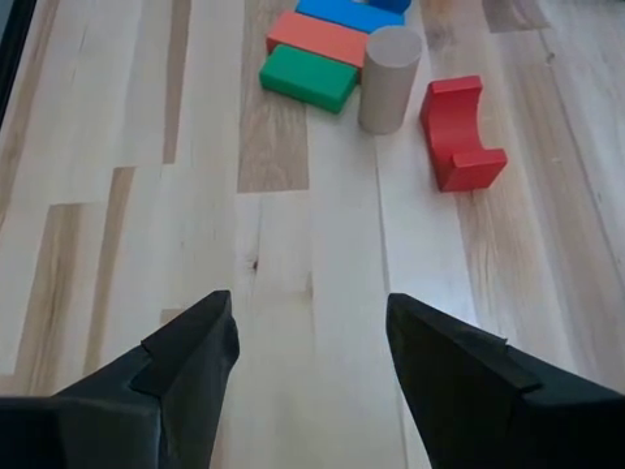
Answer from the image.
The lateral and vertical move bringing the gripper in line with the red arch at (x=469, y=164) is 0.096m to the right and 0.012m up.
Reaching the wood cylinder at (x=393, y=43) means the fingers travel 0.055m to the right, 0.074m up and 0.153m forward.
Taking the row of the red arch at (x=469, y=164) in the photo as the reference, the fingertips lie below it.
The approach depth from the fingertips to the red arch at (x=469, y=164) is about 0.132m.
